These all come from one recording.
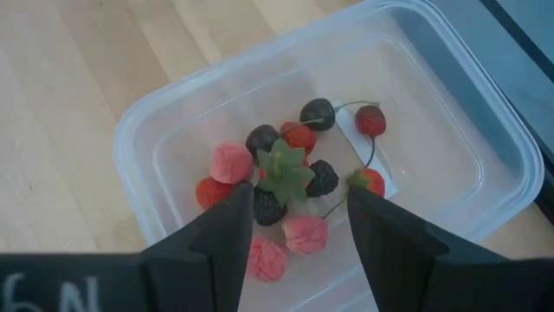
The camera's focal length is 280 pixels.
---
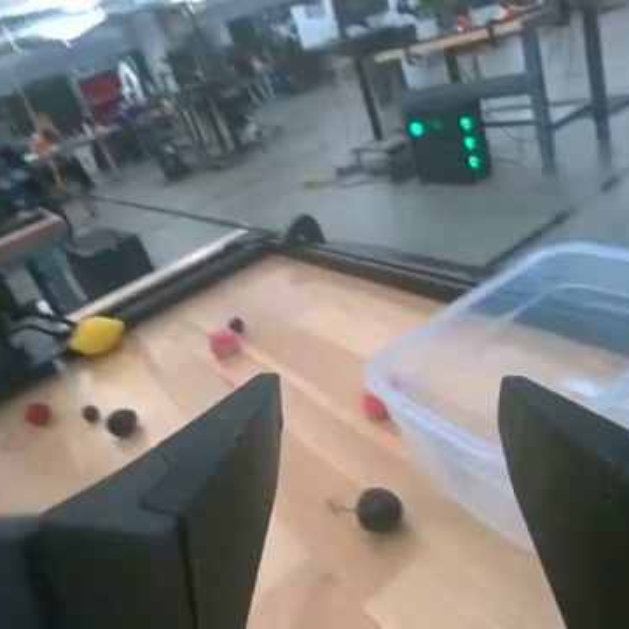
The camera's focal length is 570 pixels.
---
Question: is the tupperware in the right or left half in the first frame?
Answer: right

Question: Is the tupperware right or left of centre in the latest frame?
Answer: right

